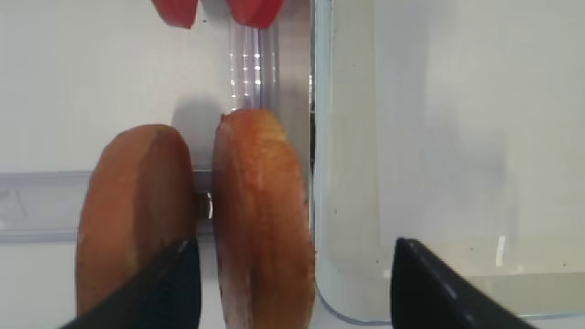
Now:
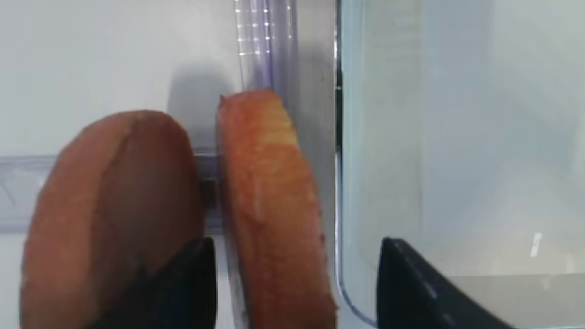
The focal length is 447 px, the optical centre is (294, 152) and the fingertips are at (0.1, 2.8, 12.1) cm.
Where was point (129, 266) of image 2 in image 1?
[154, 238]
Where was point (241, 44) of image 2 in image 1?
[233, 81]
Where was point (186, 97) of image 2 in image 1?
[187, 121]
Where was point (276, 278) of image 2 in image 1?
[272, 229]
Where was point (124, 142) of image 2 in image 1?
[152, 144]
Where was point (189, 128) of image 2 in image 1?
[190, 147]
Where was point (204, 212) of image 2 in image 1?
[196, 220]
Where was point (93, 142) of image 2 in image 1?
[129, 142]
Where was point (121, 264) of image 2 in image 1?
[149, 235]
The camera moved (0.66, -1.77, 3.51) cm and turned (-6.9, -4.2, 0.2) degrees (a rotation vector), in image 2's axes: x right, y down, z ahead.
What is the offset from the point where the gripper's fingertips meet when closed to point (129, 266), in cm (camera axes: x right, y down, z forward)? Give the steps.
Match in image 1: (154, 238)
Lens distortion: small
Corrected for the turn = (154, 238) rotated by (6.9, 4.2, -0.2) degrees = (191, 182)
Shift in y = 182 - 266 = -84 px
Pixels from centre = 182 - 152 = 30 px
Depth = (focal length * move down - pixels from centre * move ahead) / shift = (447 * (-1.77) - 30 * 3.51) / (-84) = (-791.19 - 105.3) / (-84) = -896.49 / (-84) = 10.7 cm
Right of the camera = (x - centre x) * depth / focal length = (129 - 294) * 10.7 / 447 = -3.9 cm
Down from the camera = (y - centre y) * depth / focal length = (266 - 152) * 10.7 / 447 = 2.7 cm
Offset = (right, down, depth) - fingertips = (-3.9, 2.7, 10.7) - (0.1, 2.8, 12.1) = (-4.0, -0.1, -1.4) cm
Between the fingers? maybe
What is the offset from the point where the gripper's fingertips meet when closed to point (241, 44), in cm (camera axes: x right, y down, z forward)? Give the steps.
Match in image 1: (233, 81)
Lens distortion: small
Corrected for the turn = (233, 81) rotated by (6.9, 4.2, -0.2) degrees = (265, 25)
Shift in x = 265 - 241 = 24 px
Pixels from centre = 265 - 294 = -29 px
Depth = (focal length * move right - pixels from centre * move ahead) / shift = (447 * 0.66 - (-29) * 3.51) / 24 = (295.02 - (-101.79)) / 24 = 396.81 / 24 = 16.5 cm
Right of the camera = (x - centre x) * depth / focal length = (241 - 294) * 16.5 / 447 = -2.0 cm
Down from the camera = (y - centre y) * depth / focal length = (44 - 152) * 16.5 / 447 = -4.0 cm
Offset = (right, down, depth) - fingertips = (-2.0, -4.0, 16.5) - (0.1, 2.8, 12.1) = (-2.1, -6.8, 4.4) cm
Between the fingers? no
